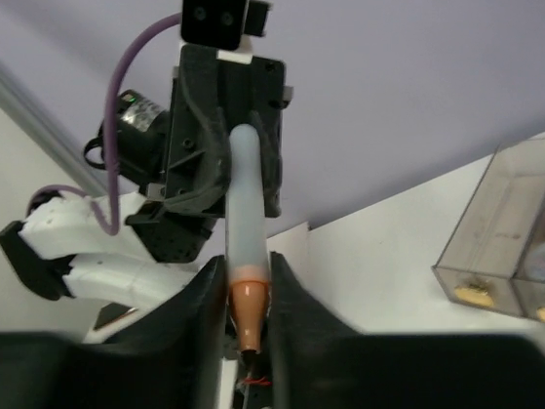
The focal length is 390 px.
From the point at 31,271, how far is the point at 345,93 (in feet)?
1.64

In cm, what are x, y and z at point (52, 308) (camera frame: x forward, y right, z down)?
(105.3, -62.0, 29.3)

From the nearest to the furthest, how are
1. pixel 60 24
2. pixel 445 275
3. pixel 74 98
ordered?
pixel 445 275
pixel 60 24
pixel 74 98

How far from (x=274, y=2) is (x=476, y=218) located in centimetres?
39.1

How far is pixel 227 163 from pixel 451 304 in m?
0.40

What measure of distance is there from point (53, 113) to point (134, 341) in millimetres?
724

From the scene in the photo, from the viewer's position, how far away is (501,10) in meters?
0.52

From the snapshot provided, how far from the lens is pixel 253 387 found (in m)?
0.51

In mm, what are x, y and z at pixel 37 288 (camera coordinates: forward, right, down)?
(481, -302, 108)

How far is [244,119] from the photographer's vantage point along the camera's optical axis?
21.8 centimetres

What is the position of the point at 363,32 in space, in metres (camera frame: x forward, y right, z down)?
(0.547, 0.127, -0.241)

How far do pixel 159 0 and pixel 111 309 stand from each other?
0.71 m

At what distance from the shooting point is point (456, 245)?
1.463 feet

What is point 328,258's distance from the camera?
637mm

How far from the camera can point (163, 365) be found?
0.213 feet

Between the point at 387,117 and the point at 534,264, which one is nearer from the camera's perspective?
the point at 534,264

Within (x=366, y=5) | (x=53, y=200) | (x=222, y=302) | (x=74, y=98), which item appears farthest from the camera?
(x=74, y=98)

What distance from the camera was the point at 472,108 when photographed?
23.29 inches

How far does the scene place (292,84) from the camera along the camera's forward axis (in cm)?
59.7

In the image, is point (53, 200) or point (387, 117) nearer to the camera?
point (53, 200)

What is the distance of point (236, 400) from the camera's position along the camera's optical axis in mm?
529

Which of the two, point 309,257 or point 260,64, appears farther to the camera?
point 309,257

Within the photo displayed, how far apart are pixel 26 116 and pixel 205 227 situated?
20.50 inches
